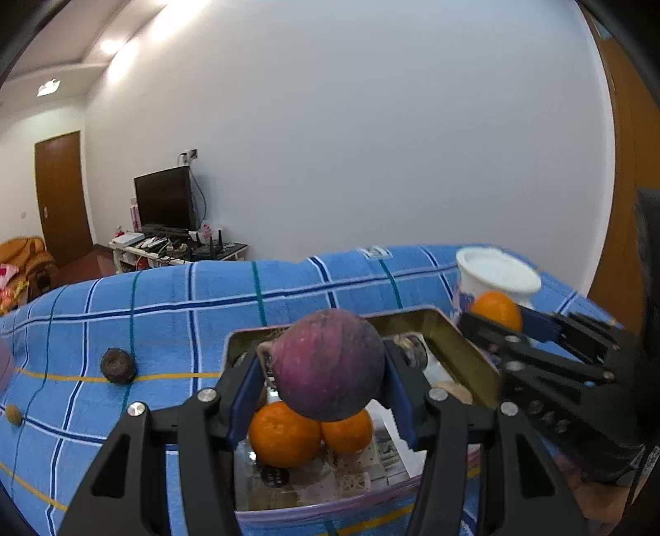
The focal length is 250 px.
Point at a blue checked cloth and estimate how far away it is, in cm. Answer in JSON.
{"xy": [186, 309], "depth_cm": 24.4}
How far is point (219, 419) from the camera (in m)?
0.070
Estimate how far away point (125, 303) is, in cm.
23.1
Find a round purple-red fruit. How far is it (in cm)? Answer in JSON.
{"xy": [328, 360], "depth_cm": 9.1}
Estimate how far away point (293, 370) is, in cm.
9.3
